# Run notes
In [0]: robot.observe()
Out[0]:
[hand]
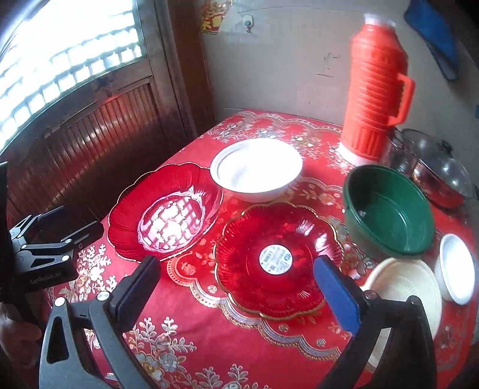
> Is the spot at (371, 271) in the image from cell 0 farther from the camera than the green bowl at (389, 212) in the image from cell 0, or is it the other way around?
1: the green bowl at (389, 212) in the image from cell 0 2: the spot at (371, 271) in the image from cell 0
1
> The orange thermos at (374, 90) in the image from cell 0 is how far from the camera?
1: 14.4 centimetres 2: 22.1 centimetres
2
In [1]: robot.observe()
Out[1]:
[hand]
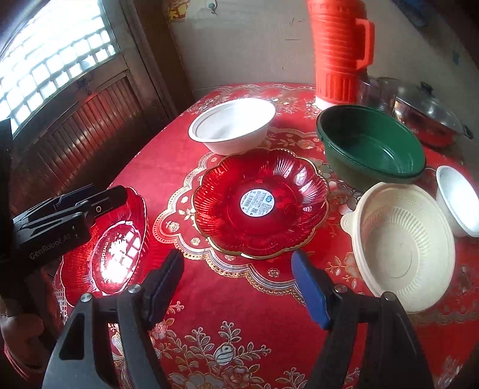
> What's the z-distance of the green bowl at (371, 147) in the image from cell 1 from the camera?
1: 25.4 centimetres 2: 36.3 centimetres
1
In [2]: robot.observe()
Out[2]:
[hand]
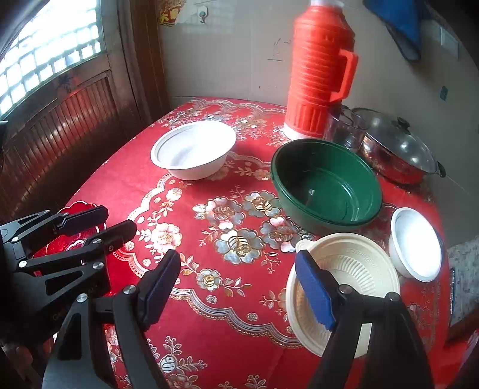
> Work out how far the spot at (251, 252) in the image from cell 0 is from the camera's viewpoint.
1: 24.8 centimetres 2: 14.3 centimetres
1
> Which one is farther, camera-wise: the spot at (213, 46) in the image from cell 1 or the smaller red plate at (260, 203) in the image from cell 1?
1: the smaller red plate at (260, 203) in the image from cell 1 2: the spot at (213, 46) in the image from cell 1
2
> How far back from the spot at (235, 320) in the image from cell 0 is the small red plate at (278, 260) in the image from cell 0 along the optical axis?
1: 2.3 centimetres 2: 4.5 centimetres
2
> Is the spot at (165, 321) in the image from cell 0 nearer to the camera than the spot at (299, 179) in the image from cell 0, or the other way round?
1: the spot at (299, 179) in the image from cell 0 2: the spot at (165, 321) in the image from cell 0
2
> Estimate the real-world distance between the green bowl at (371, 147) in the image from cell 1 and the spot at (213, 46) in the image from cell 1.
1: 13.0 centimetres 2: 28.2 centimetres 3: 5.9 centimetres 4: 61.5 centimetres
4
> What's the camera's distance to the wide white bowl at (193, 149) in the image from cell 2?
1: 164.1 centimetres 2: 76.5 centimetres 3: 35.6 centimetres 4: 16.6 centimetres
3
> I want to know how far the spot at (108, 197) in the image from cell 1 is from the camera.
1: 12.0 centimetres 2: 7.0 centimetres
1
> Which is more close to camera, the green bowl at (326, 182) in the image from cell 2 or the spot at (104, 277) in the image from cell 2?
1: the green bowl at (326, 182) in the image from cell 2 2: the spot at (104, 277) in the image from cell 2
2
